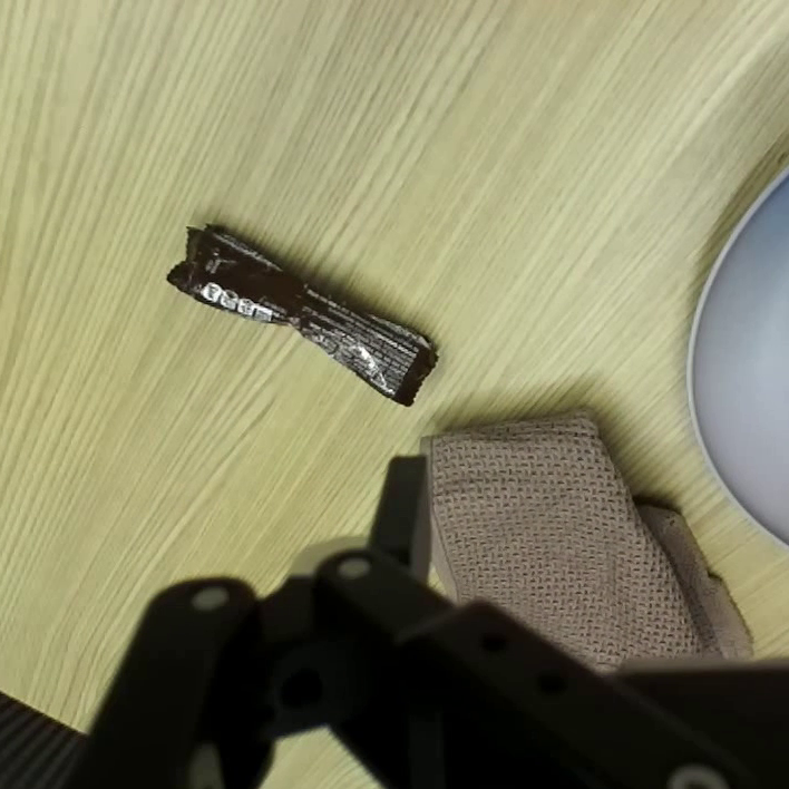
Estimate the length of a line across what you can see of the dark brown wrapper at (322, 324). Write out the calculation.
Real span ≈ 12.4 cm
Opposite edges: (186, 252), (423, 378)
Span in pixels = √((423 − 186)² + (378 − 252)²) = 268 px
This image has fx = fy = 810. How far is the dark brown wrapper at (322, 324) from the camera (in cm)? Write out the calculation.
Depth = focal length × real span ÷ span in pixels = 810 × 12.4 ÷ 268 = 37.5 cm
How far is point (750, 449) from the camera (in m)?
0.39
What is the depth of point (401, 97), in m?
0.34
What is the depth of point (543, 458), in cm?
38.9
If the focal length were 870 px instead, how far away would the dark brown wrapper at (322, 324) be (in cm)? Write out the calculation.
Depth = focal length × real span ÷ span in pixels = 870 × 12.4 ÷ 268 = 40.3 cm
